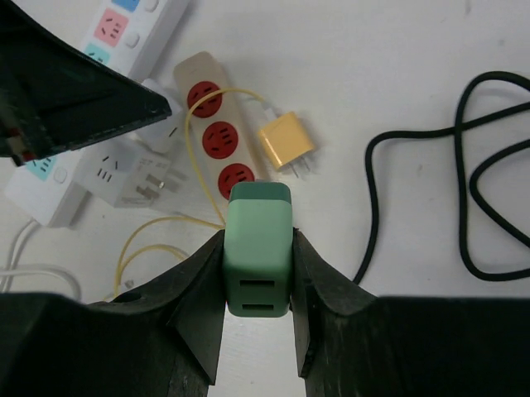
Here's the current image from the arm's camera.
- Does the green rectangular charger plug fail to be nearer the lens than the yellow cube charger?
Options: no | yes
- no
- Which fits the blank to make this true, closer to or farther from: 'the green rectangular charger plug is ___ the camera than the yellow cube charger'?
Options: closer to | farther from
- closer to
